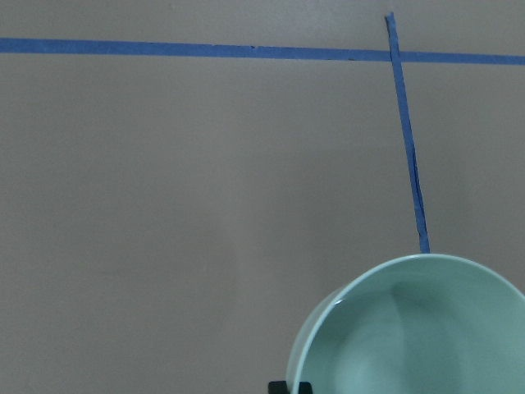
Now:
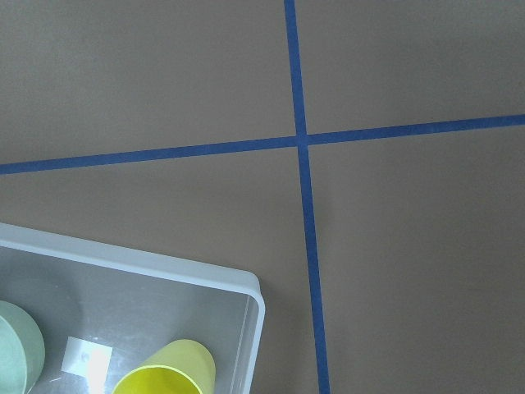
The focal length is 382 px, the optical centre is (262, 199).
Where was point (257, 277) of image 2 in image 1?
out of view
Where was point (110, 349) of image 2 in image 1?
out of view
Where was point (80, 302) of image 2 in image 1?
out of view
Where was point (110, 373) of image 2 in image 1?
out of view
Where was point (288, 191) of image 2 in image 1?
out of view
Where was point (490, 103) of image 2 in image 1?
[129, 24]
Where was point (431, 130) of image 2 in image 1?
[44, 49]
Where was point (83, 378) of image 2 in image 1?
out of view
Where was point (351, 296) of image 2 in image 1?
out of view
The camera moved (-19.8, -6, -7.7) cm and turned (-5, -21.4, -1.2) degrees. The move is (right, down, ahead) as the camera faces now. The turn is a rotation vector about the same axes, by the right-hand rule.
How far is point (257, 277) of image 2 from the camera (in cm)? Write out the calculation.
Match in image 1: out of view, so can't triangulate
Depth by eye ≈ 35.2 cm
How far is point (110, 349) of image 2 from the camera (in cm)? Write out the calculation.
Match in image 1: out of view, so can't triangulate
Depth by eye ≈ 36.6 cm
